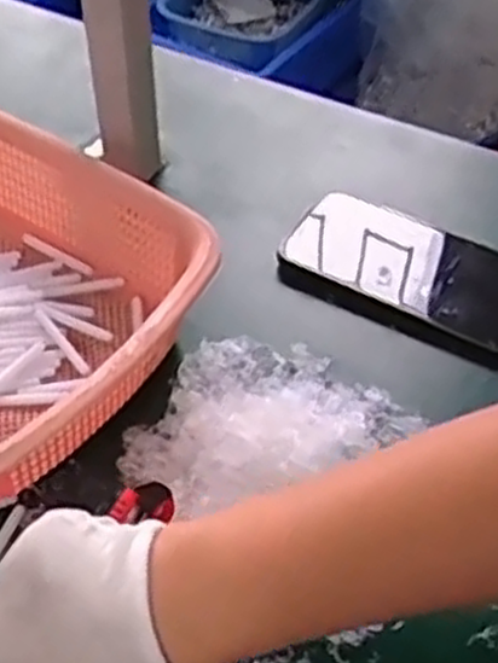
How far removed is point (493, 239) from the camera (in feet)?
1.99

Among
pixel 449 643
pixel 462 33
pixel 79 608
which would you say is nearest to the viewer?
pixel 79 608

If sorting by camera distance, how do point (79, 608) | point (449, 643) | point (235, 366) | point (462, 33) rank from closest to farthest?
1. point (79, 608)
2. point (449, 643)
3. point (235, 366)
4. point (462, 33)

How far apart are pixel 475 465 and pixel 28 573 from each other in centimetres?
18.7

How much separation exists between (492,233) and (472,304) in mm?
64

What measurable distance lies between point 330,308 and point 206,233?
0.364 ft

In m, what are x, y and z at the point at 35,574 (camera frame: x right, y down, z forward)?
(-0.088, 0.100, 0.364)

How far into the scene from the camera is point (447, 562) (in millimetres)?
370

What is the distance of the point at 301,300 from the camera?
0.60m

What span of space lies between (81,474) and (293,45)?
1159 mm

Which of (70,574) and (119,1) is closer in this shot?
(70,574)

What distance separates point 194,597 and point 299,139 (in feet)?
1.37

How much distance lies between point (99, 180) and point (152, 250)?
0.05 metres

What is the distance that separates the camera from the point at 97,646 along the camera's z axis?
1.147ft

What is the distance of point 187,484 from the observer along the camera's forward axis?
46.2 cm

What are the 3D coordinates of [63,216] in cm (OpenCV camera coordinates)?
(-11.9, -7.3, 59.0)

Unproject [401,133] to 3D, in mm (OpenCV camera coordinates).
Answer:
(106, -138, 681)

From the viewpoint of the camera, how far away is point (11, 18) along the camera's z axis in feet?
2.64

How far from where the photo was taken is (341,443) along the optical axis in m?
0.49

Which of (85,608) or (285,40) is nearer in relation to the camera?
(85,608)

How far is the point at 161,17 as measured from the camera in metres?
1.51

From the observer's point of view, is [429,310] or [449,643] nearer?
[449,643]

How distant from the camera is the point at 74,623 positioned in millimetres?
351
